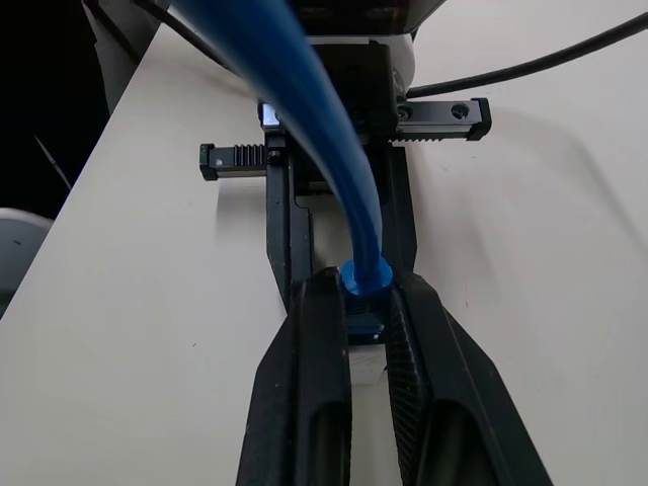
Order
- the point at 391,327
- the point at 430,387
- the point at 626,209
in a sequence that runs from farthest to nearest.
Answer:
the point at 626,209 → the point at 391,327 → the point at 430,387

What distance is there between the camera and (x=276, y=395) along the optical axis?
0.203ft

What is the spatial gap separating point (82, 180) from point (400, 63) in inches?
6.07

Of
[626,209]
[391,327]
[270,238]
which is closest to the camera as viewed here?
[391,327]

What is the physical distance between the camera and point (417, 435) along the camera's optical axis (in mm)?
63

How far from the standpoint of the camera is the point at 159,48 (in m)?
0.242

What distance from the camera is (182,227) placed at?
180 millimetres

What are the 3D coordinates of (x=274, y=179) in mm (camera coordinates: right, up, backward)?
(-15, 21, -133)

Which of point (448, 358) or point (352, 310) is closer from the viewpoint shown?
point (448, 358)

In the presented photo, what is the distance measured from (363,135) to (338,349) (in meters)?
0.082

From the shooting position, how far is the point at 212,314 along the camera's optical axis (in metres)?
0.159

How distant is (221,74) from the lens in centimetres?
23.3

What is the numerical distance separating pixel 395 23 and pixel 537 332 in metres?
0.126

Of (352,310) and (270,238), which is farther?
(270,238)

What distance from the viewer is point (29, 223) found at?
0.247m

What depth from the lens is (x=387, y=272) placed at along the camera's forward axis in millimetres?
83

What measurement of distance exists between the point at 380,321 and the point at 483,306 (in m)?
0.089

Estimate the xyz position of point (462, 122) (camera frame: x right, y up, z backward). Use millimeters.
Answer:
(49, 42, -137)

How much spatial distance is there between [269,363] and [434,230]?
130mm

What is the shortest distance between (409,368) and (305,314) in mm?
20

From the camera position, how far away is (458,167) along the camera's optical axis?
198 millimetres

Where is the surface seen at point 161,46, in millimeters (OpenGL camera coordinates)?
(-97, 121, -243)

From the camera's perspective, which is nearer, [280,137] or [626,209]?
[280,137]
